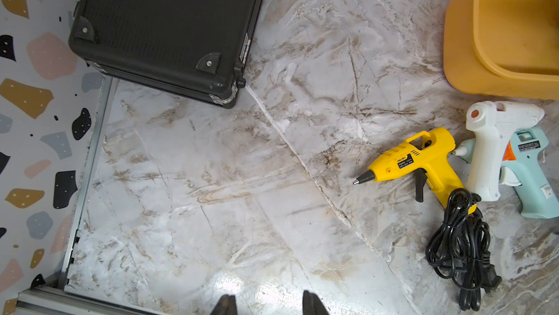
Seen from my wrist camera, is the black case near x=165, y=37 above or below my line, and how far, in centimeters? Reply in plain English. In the gripper frame, the vertical correction needed to align with the black case near x=165, y=37 is 11.9cm up.
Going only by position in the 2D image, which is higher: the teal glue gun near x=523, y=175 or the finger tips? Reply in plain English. In the 2D image, the teal glue gun near x=523, y=175 appears higher than the finger tips.
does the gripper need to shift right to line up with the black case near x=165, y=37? no
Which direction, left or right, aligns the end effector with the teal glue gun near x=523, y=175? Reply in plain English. To line up with the teal glue gun near x=523, y=175, the gripper must shift right.
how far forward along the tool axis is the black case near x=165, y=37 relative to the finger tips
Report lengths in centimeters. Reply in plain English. Only counting the approach direction, the black case near x=165, y=37 is forward of the fingertip plane by 24.0cm.
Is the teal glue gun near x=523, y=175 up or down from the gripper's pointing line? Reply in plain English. In the gripper's frame, pointing straight at the teal glue gun near x=523, y=175 requires the gripper to move down.
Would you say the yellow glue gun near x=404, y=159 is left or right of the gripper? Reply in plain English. The yellow glue gun near x=404, y=159 lies to the gripper's right.
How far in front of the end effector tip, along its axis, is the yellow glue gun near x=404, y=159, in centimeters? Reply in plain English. For the fingertips to be even with the yellow glue gun near x=404, y=159, the arm must advance 19.2cm.
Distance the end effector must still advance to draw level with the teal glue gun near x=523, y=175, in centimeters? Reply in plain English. Measured along the approach axis, the fingertips are short of the teal glue gun near x=523, y=175 by 18.1cm.
